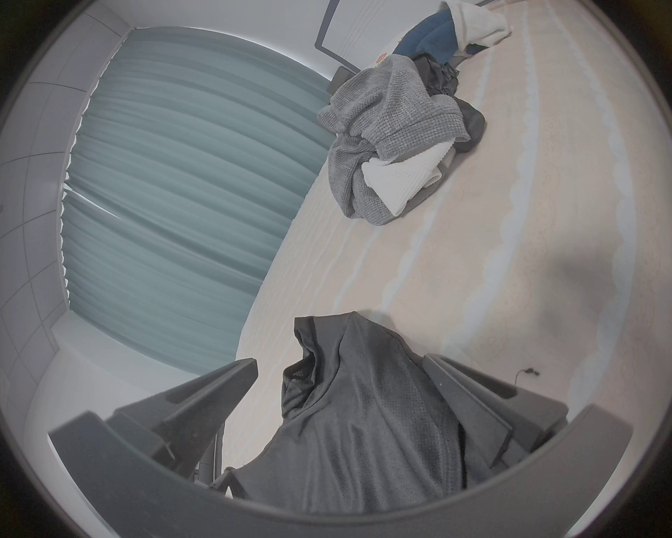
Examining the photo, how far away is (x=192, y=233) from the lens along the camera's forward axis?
3.870ft

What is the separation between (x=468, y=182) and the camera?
12.9 centimetres

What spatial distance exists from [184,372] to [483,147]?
2.85 m

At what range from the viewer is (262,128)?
1.04 metres

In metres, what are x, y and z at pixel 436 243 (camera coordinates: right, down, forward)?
(0.085, -0.022, 0.141)

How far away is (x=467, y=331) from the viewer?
95 mm

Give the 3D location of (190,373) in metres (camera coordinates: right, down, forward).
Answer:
(-1.811, 1.294, 1.672)

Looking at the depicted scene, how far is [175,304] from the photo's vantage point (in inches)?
52.49

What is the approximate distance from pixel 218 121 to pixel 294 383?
1577 mm

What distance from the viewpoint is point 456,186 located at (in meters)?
0.14

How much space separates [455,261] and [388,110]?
0.14m

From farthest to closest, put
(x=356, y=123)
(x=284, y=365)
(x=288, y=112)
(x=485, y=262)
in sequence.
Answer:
(x=288, y=112)
(x=284, y=365)
(x=356, y=123)
(x=485, y=262)

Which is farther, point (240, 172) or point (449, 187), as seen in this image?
point (240, 172)

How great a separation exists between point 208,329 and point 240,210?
1221 mm

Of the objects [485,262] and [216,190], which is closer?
[485,262]

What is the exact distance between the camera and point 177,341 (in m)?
1.47

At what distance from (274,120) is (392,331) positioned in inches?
59.66

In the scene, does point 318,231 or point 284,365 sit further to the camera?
point 318,231

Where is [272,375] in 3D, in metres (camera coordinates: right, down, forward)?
(-0.140, 0.232, 0.350)

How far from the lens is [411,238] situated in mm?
170

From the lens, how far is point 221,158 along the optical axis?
1035 mm

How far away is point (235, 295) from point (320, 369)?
5.160 ft

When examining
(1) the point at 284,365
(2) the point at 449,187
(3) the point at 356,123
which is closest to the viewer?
(2) the point at 449,187
